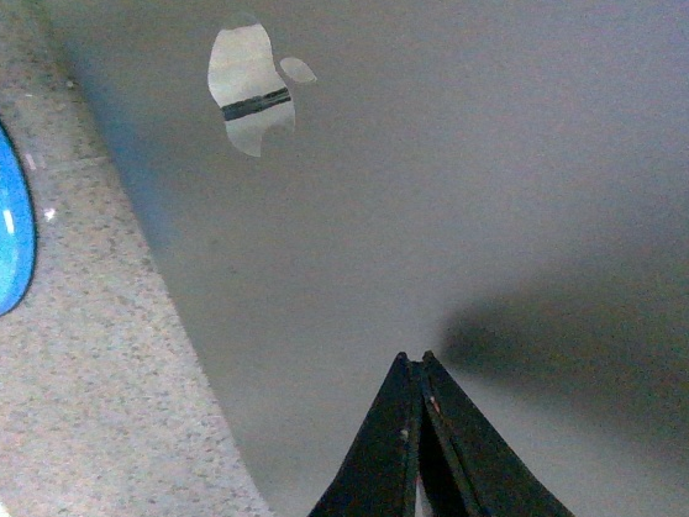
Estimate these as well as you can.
what depth is the spot at (464, 241) at
A. 9.5 centimetres
B. 39.7 centimetres
C. 19.4 centimetres
D. 81.2 centimetres

A

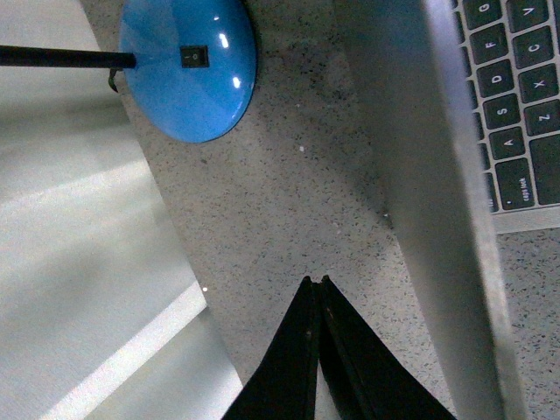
what depth is the spot at (230, 246) at
A. 16.5 centimetres
B. 34.7 centimetres
C. 11.4 centimetres
D. 23.9 centimetres

B

